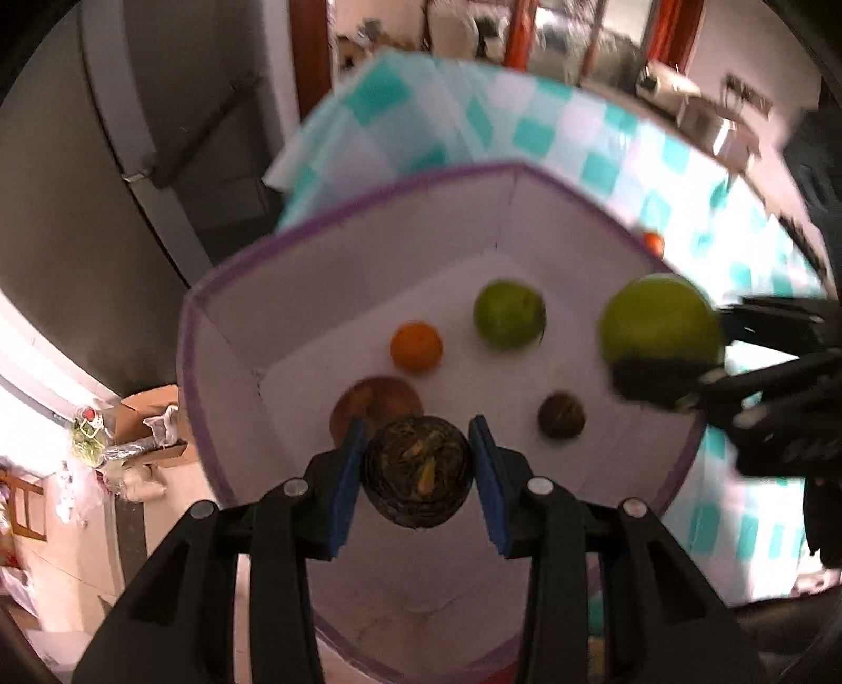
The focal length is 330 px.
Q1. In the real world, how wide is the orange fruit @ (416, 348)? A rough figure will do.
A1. About 43 mm.

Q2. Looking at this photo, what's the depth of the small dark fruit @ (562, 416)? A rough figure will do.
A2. About 238 mm.

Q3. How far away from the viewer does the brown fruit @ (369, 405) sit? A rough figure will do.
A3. About 200 mm.

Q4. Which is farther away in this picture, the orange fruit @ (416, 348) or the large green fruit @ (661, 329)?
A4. The orange fruit.

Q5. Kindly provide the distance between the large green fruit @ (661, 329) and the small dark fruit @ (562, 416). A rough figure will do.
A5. About 143 mm.

